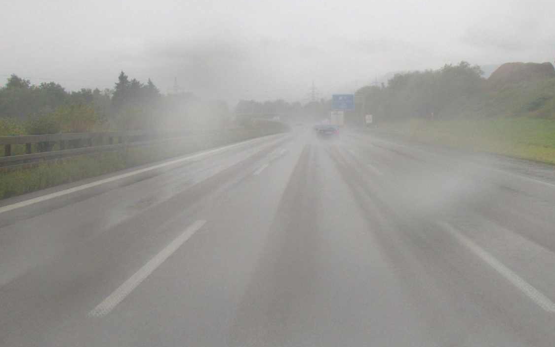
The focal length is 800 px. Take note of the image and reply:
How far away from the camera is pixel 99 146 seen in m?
25.5

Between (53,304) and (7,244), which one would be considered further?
(7,244)

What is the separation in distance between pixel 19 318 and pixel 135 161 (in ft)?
72.7

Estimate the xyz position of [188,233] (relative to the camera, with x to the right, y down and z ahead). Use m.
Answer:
(-1.20, 0.77, 11.02)

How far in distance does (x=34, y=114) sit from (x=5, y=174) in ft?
15.7

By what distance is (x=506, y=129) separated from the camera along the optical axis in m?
31.6

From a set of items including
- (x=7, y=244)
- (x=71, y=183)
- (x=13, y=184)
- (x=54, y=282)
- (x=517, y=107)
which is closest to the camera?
(x=54, y=282)

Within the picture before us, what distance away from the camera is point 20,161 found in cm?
1810

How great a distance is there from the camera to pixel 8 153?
1945 centimetres

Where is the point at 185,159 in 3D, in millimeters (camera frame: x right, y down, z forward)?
(-3722, -560, 32792)

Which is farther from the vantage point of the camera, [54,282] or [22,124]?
[22,124]

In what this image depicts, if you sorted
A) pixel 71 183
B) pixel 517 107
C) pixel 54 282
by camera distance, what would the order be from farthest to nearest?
pixel 517 107, pixel 71 183, pixel 54 282

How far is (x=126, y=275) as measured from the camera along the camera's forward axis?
26.3 ft

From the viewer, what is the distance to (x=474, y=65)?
3179cm

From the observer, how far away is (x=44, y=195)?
650 inches

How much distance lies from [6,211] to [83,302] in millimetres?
7430

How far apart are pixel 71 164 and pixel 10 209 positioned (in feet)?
23.3

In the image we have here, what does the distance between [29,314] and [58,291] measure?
86 cm

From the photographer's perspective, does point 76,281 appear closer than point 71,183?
Yes

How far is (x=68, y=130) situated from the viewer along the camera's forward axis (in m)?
23.9

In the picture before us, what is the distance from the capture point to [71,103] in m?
24.1

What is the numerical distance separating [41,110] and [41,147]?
3.35 ft

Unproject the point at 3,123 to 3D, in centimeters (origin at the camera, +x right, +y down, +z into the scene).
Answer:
(-747, -131, 2231)
